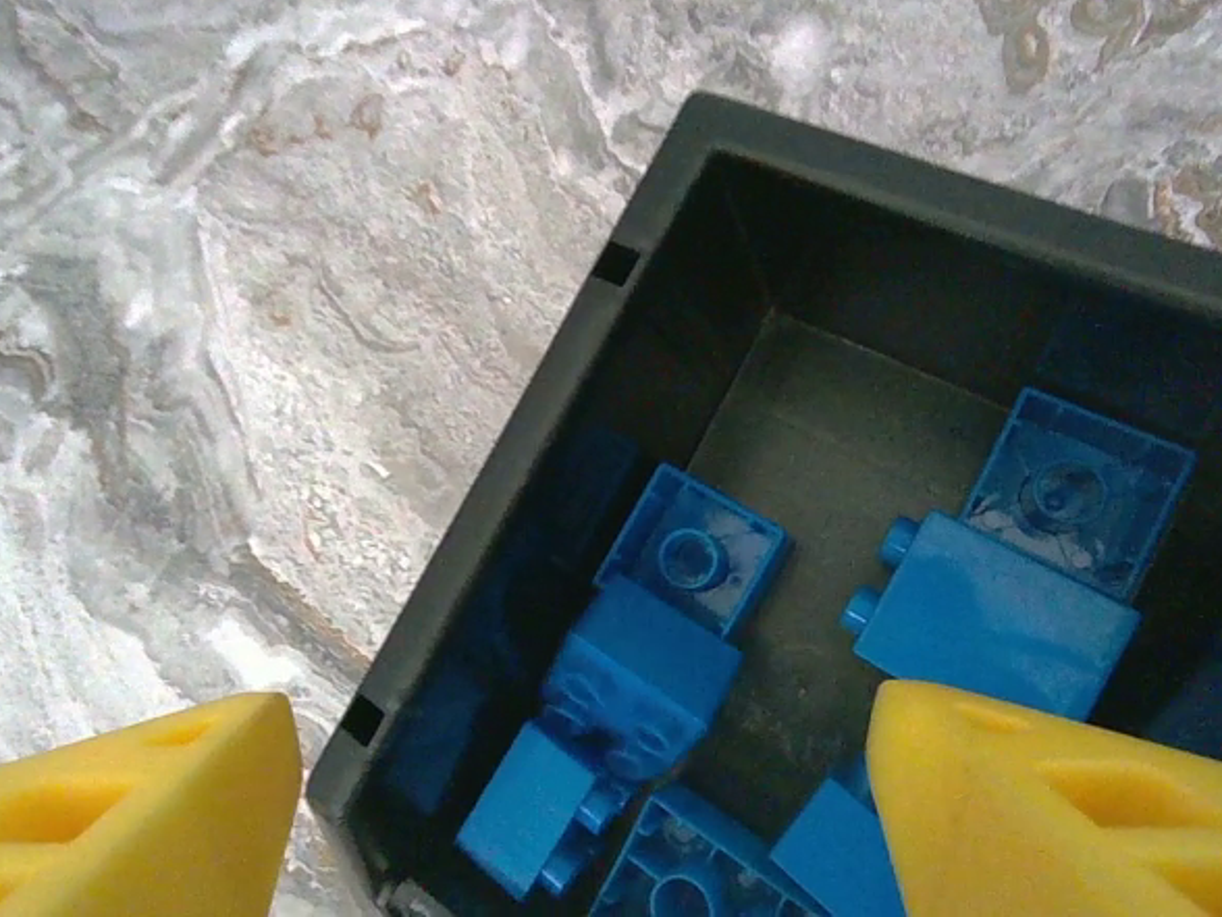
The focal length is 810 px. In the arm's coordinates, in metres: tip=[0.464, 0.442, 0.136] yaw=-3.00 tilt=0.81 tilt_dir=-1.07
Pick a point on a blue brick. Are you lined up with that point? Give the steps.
Blue brick: pixel (1077, 489)
Spot straight below the gripper: (717, 700)
Gap right in the picture ≈ 0.071 m
Gap up in the picture ≈ 0.037 m
Picture right, in the arm's axes = (cos(yaw), sin(yaw)) = (cos(-3.00), sin(-3.00)) = (-0.990, -0.141)
Picture up, in the arm's axes = (-sin(yaw), cos(yaw)) = (0.141, -0.990)
Move = gap right × picture right + gap up × picture up = 0.071 × (-0.990, -0.141) + 0.037 × (0.141, -0.990) = (-0.065, -0.047) m
Target = tip + move = (0.464, 0.442) + (-0.065, -0.047) = (0.399, 0.395) m
Distance to move = √((-0.065)² + (-0.047)²) = 0.080 m
Lined up (within 0.02 m)? 0.080 ≥ 0.02, so no
